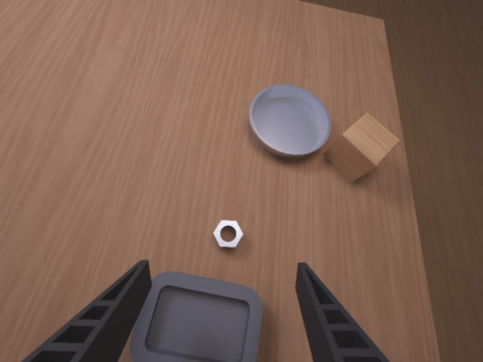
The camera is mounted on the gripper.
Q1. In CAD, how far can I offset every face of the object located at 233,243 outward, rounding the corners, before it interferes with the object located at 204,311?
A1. 2.3 cm.

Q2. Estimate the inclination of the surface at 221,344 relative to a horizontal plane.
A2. 0 deg.

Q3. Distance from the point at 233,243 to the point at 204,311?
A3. 4.8 cm.

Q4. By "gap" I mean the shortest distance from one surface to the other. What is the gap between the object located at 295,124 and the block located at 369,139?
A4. 0.6 cm.

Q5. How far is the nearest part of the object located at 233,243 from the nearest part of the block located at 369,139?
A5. 10.8 cm.

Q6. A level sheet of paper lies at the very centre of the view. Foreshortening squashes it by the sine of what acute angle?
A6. 67 deg.

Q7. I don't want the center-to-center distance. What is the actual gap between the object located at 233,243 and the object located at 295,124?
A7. 7.0 cm.

